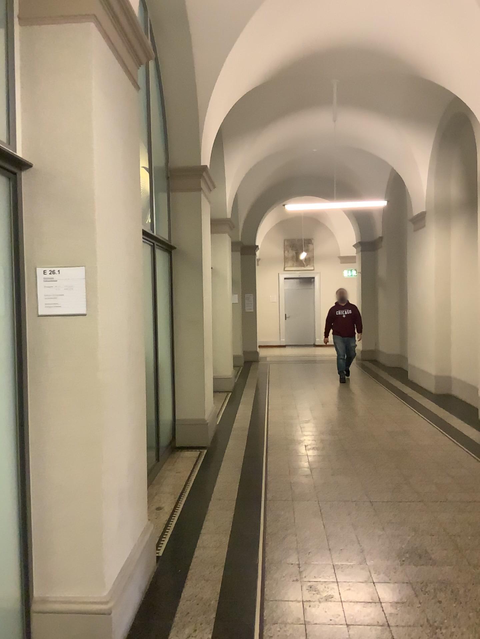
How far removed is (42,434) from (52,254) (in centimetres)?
79

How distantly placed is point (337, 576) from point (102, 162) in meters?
2.52

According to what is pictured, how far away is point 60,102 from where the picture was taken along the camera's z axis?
2.29 meters

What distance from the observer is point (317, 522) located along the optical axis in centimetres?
371

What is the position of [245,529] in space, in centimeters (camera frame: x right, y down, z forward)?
(4, 147, 360)

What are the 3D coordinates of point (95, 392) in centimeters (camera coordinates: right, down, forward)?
(-62, 34, 230)

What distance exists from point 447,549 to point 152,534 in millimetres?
1859

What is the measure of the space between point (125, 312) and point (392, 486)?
9.33 ft

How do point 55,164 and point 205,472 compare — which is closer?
point 55,164

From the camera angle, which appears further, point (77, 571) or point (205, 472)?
point (205, 472)

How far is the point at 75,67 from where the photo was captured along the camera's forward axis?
2.28 meters

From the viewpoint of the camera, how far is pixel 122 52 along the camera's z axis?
272 cm

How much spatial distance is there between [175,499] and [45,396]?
2131 mm

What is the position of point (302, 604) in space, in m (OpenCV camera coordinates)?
(0.33, 1.50, 2.73)

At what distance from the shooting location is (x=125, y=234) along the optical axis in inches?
111

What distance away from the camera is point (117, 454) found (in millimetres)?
2611

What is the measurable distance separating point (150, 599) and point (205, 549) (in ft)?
1.89

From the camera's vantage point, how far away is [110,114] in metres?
2.59

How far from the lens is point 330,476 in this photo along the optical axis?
4.63 m

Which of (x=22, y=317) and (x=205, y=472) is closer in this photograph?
(x=22, y=317)

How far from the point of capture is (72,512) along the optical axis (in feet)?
7.62
